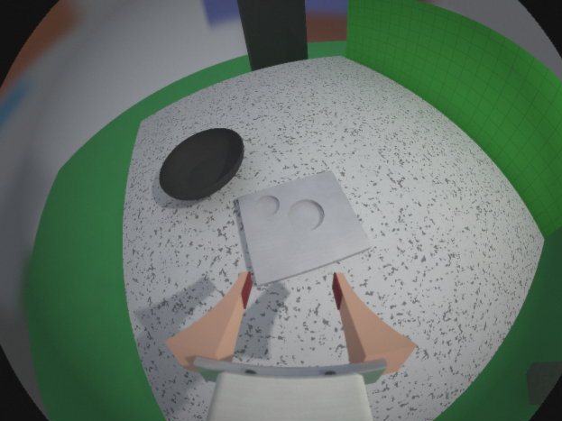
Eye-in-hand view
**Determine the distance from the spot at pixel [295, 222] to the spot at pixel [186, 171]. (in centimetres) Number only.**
20.0

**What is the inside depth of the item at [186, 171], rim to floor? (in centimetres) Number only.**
3.6

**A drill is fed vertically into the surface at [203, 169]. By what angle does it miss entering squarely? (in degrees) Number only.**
0

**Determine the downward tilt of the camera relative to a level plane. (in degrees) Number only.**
59

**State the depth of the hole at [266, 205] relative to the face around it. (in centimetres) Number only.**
0.5

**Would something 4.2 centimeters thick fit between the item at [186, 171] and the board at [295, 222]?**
nope

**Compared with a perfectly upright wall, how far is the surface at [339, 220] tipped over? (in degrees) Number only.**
90

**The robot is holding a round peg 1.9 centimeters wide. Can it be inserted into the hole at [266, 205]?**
yep

